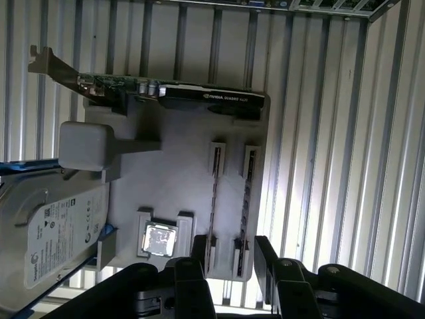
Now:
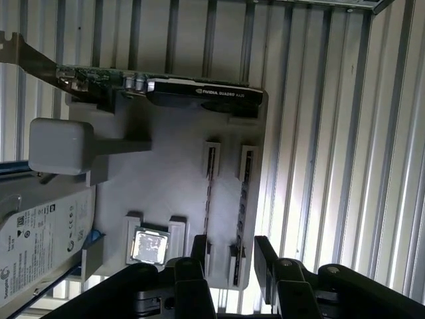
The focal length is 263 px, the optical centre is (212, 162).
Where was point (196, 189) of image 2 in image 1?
[202, 186]
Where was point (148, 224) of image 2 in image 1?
[158, 219]
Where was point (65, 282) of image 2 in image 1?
[81, 272]
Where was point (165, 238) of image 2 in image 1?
[174, 232]
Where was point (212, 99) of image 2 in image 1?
[217, 103]
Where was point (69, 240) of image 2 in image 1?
[86, 232]
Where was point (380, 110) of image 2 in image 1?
[376, 112]
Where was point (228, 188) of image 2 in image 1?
[233, 185]
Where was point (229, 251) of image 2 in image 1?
[233, 244]
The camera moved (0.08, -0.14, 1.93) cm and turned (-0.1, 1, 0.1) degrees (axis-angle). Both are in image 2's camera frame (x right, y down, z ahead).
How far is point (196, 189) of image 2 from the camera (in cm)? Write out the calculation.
Same point in image 1: (202, 186)
Lens distortion: small
Corrected for the turn = (202, 186) rotated by (0.1, -1, -0.1) degrees = (197, 186)
Disparity in y = 186 - 189 = -3 px, too small to triangulate
Estimated depth ≈ 27.4 cm
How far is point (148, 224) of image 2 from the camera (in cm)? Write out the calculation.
Same point in image 1: (158, 219)
Lens distortion: small
Corrected for the turn = (158, 219) rotated by (0.1, -1, -0.1) degrees = (153, 219)
Disparity in x = 153 - 148 = 5 px, too small to triangulate
Estimated depth ≈ 27.9 cm
